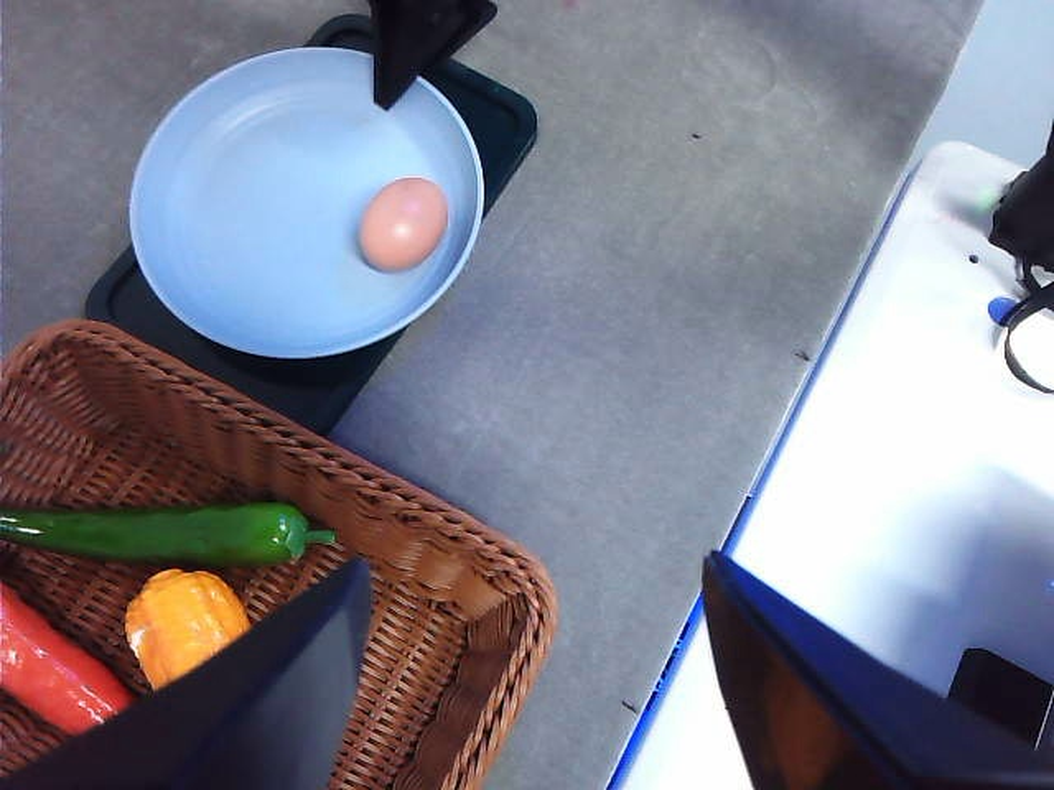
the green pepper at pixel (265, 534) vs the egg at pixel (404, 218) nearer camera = green pepper
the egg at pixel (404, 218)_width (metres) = 0.049
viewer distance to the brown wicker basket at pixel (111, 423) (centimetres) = 40.8
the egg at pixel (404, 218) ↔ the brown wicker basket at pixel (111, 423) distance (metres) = 0.194
